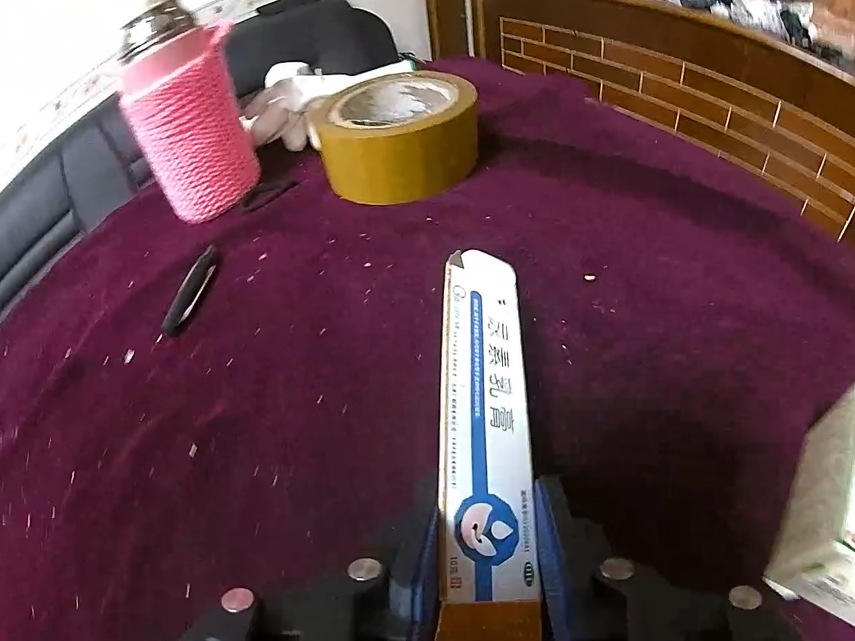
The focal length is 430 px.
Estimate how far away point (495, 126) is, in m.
0.29
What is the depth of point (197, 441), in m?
0.16
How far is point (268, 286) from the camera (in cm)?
20.7
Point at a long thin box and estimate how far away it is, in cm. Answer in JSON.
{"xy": [486, 424], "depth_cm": 12.6}
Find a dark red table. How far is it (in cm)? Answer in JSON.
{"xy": [666, 327], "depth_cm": 18.1}
